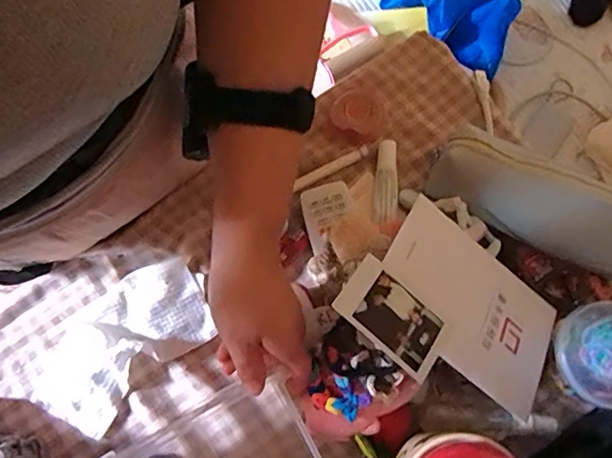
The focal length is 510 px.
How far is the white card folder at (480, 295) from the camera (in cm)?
40.1
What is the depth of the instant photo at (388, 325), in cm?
36.6
